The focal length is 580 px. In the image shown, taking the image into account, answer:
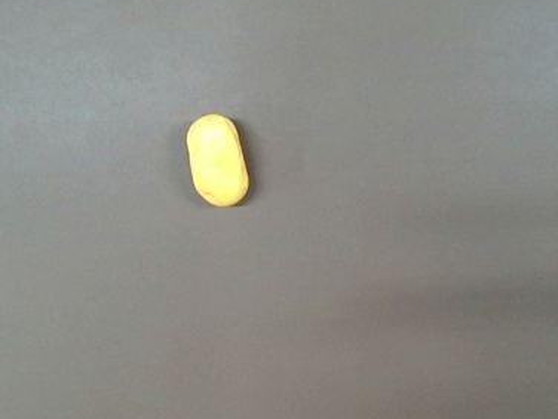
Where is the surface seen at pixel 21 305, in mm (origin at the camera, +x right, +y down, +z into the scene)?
(-290, 108, 643)

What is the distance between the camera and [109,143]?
2.041ft

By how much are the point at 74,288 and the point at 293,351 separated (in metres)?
0.253

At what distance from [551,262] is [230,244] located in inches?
13.72

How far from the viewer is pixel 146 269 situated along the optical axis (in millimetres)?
634

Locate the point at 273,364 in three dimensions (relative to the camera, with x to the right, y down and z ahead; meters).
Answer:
(-0.006, 0.176, 0.638)

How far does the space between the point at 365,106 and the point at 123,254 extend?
304mm

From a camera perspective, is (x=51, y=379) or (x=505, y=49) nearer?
(x=505, y=49)

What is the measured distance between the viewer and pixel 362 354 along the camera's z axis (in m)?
0.632

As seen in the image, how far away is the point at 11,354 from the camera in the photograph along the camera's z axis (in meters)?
0.650

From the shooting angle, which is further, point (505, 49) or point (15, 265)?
point (15, 265)

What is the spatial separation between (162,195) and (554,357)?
0.469m

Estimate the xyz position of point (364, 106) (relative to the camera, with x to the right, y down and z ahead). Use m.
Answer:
(0.088, -0.105, 0.608)

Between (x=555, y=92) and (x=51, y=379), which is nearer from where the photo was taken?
(x=555, y=92)

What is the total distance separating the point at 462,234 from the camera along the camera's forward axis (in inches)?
24.19

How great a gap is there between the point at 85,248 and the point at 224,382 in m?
0.215

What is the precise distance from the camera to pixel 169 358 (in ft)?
2.108

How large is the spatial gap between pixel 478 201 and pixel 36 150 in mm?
473

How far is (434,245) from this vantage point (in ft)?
2.024

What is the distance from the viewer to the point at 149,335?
64.1 centimetres

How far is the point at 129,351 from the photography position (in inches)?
25.34
